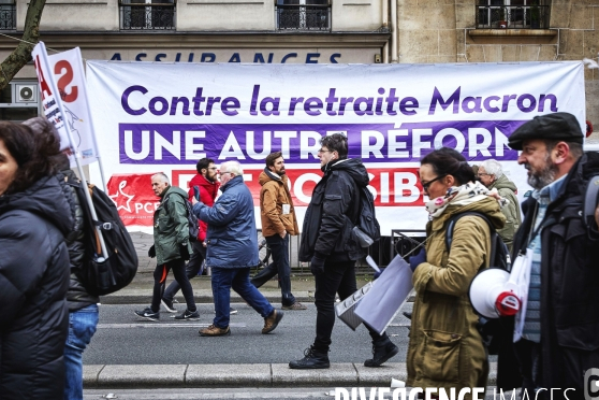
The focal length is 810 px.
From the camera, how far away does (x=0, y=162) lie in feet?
9.90

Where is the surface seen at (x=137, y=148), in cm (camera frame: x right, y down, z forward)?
(-240, -76, 1201)

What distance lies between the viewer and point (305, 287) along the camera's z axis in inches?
464

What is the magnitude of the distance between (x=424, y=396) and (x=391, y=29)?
15150 mm

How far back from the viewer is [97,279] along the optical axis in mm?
4027

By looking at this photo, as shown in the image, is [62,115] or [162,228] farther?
[162,228]

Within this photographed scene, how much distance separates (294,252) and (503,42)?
299 inches

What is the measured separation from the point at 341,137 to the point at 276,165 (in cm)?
300

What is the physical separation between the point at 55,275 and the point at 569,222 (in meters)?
1.95

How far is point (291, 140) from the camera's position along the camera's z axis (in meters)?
12.3

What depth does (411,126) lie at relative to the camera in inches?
483

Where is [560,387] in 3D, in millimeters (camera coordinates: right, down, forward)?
(1002, 718, 3104)

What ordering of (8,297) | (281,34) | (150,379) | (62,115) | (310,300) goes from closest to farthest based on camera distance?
(8,297) → (62,115) → (150,379) → (310,300) → (281,34)

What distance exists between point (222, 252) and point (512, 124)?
6067 mm

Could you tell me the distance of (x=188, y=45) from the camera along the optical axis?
18.3m

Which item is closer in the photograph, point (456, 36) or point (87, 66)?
point (87, 66)

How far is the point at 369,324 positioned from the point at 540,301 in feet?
4.50

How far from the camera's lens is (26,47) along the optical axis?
12.1 m

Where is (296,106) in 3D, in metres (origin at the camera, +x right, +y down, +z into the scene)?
(-0.04, -1.40, 12.21)

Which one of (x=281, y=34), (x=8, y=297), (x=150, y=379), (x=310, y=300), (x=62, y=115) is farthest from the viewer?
(x=281, y=34)

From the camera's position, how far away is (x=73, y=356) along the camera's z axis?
4.16 meters

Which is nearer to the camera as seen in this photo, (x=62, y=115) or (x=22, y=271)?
(x=22, y=271)

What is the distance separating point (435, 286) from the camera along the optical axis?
3.86 metres
